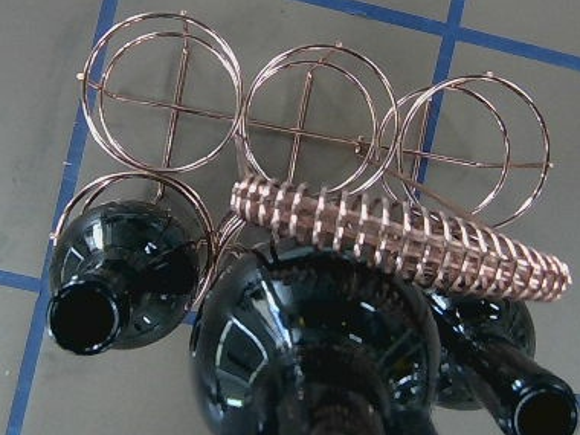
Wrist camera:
> What's the minimum gripper opening that fits around the bottle located at (124, 260)?
(A) 2.7 inches
(B) 1.7 inches
A
> what depth is the bottle located at (124, 260) at
(A) 81.2 inches
(B) 11.4 inches
(C) 22.0 inches
(D) 42.2 inches
B
